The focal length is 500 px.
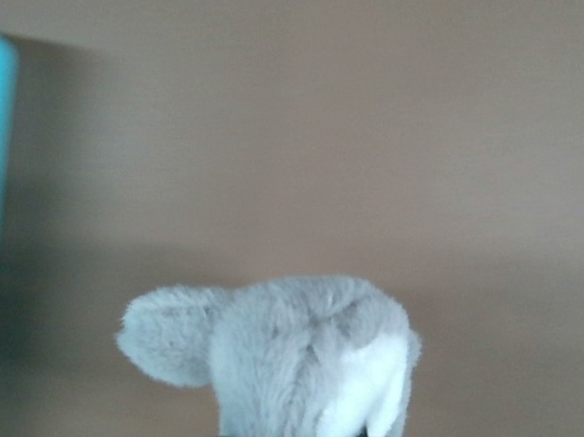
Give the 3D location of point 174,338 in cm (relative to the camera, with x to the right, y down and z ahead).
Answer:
(-3.9, 4.0, 16.8)

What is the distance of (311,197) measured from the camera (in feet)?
1.110

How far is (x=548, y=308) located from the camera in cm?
34.0

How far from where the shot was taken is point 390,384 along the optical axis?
15.5cm

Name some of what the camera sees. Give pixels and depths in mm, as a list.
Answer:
- plush (297, 373): 137 mm

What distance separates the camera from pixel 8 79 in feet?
1.077

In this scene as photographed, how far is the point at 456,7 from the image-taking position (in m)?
0.330

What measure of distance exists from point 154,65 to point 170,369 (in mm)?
227

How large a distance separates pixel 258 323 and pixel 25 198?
0.254 metres

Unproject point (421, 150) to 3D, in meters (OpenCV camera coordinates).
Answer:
(0.088, -0.046, 0.336)

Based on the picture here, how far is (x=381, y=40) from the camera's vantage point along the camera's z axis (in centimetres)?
33.2

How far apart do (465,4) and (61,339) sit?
34.9cm

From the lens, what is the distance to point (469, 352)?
13.49 inches

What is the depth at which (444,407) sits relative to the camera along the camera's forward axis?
13.59 inches

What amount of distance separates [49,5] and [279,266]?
218mm
